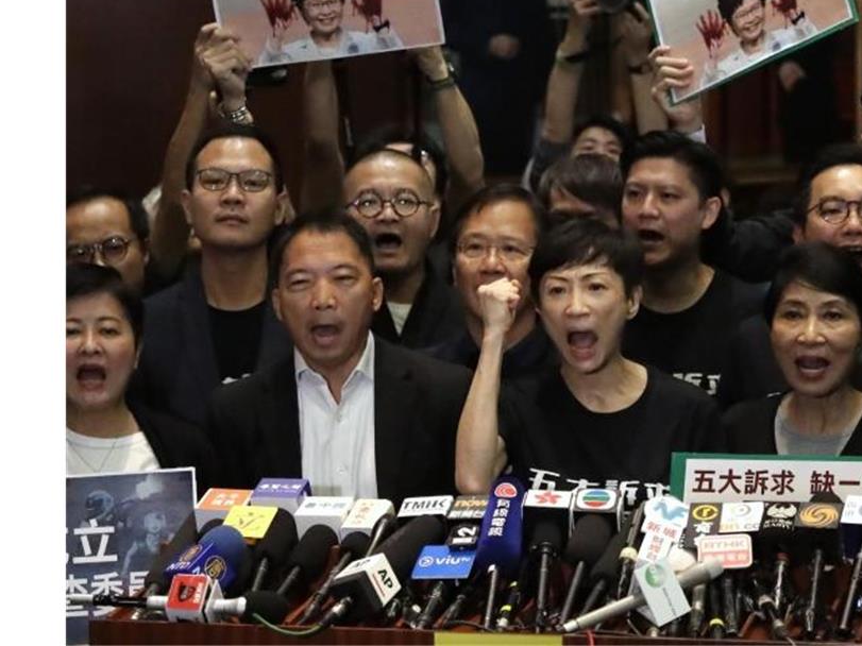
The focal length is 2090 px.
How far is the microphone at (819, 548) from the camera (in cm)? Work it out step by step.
Opposite edges: (820, 492), (808, 639)
True span parallel to the image plane ≈ 21.2 cm
Span in the image = √((820 - 808)² + (639 - 492)²) = 147 px
Distance = focal length · true span / span in the image = 2090 · 21.2 / 147 = 301.4 cm
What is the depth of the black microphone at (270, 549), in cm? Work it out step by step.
Opposite edges: (287, 511), (250, 589)
True span parallel to the image plane ≈ 12.7 cm
Span in the image = √((287 - 250)² + (589 - 511)²) = 86 px
Distance = focal length · true span / span in the image = 2090 · 12.7 / 86 = 308.6 cm
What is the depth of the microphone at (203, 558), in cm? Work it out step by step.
Opposite edges: (168, 565), (243, 583)
True span parallel to the image plane ≈ 11.1 cm
Span in the image = √((243 - 168)² + (583 - 565)²) = 77 px
Distance = focal length · true span / span in the image = 2090 · 11.1 / 77 = 301.3 cm
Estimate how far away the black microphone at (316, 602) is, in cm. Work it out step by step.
Opposite edges: (363, 534), (299, 620)
True span parallel to the image plane ≈ 15.8 cm
Span in the image = √((363 - 299)² + (620 - 534)²) = 107 px
Distance = focal length · true span / span in the image = 2090 · 15.8 / 107 = 308.6 cm
